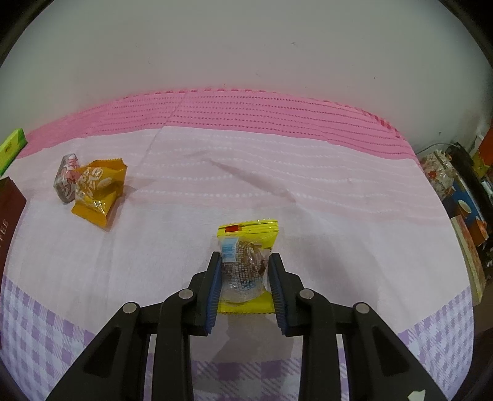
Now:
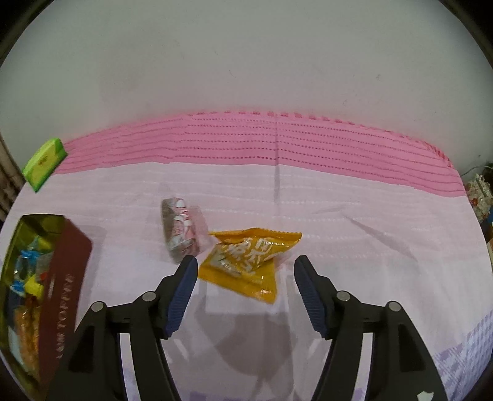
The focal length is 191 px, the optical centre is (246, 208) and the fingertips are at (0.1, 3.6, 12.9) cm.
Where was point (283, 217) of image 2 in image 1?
[144, 164]
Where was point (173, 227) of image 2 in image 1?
[60, 172]
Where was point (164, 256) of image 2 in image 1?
[60, 202]
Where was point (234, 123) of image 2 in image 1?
[147, 102]
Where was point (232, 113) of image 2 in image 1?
[149, 95]
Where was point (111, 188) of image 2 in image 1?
[47, 161]
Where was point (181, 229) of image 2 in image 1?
[64, 172]
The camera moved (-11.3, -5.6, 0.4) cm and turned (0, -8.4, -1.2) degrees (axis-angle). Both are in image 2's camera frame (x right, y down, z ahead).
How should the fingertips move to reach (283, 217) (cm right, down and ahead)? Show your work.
In image 1: (144, 164)
Lens distortion: too large to triangulate
Depth ≈ 18.6 cm
Right of the camera = (x − centre x) × depth / focal length = (283 − 246) × 18.6 / 191 = 3.6 cm
Down from the camera = (y − centre y) × depth / focal length = (217 − 208) × 18.6 / 191 = 0.9 cm
Offset = (right, down, depth) − fingertips = (3.6, 0.9, 18.6) − (0.1, 3.6, 12.9) = (3.5, -2.7, 5.7) cm
Would the fingertips close on that exact spot? no
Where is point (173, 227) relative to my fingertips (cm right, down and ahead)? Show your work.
In image 1: (60, 172)
Lens distortion: too large to triangulate
Depth ≈ 13.6 cm
Right of the camera ≈ -5.5 cm
Down from the camera ≈ 1.4 cm
Offset = (right, down, depth) − fingertips = (-5.5, 1.4, 13.6) − (0.1, 3.6, 12.9) = (-5.6, -2.2, 0.7) cm
Would the fingertips close on that exact spot? no
